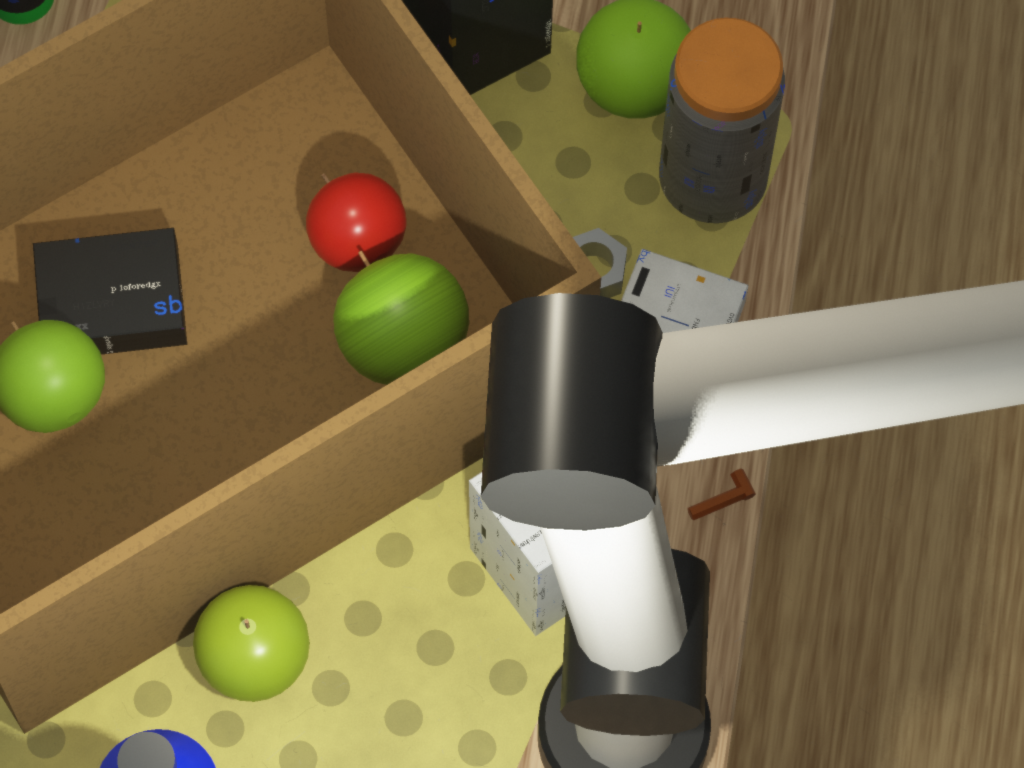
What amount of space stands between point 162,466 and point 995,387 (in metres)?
0.618

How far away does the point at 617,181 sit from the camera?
2029 mm

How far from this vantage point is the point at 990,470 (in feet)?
9.418

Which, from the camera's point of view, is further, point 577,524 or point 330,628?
point 330,628

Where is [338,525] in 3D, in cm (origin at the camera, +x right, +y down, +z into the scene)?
(-10.3, 8.4, 190.6)

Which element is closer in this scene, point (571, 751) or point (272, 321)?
point (571, 751)

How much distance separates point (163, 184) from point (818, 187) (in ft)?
3.540

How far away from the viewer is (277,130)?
2038 millimetres

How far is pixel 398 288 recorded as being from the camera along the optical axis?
75.08 inches

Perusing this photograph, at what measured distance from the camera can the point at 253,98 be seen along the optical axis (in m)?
2.047

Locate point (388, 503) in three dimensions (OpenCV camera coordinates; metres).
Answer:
(-0.074, 0.071, 1.926)

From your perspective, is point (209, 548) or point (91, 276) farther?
point (91, 276)

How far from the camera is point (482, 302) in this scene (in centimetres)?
199.4

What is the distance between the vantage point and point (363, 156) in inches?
79.98

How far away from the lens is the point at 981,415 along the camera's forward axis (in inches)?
113.81

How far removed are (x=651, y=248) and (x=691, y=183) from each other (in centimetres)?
6.1

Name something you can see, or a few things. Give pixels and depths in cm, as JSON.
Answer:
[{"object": "jar", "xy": [721, 120], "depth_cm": 188.9}, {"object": "box", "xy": [114, 288], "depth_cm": 196.5}]

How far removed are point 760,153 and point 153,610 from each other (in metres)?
0.456
